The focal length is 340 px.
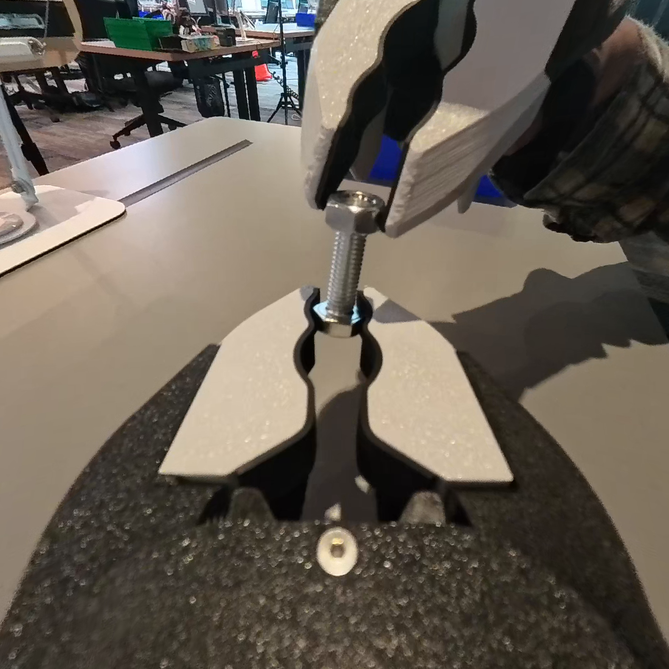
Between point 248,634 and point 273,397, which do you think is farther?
point 273,397

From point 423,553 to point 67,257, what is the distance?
415mm

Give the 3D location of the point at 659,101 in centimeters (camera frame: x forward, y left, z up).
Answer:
(16.0, -16.2, 11.6)

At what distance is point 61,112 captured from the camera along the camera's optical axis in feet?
11.42

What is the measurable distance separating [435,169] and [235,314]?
22.9cm

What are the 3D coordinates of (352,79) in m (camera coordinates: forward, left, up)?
(0.095, -0.005, 0.074)

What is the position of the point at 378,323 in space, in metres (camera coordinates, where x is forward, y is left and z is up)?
(0.105, -0.014, 0.004)

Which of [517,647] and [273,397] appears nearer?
[517,647]

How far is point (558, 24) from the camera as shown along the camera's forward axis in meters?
0.09

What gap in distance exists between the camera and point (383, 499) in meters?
0.19

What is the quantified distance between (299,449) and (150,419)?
0.108 feet

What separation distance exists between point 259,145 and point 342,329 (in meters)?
0.63

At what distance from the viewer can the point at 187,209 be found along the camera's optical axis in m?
0.42

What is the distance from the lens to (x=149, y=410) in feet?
0.25

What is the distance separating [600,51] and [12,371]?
38.0cm

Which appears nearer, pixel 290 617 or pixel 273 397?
pixel 290 617

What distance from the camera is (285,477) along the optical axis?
0.07 meters

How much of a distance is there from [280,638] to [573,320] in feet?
1.09

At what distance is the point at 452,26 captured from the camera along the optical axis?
12.2 cm

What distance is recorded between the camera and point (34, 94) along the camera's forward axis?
10.716 ft

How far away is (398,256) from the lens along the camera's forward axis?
14.14 inches
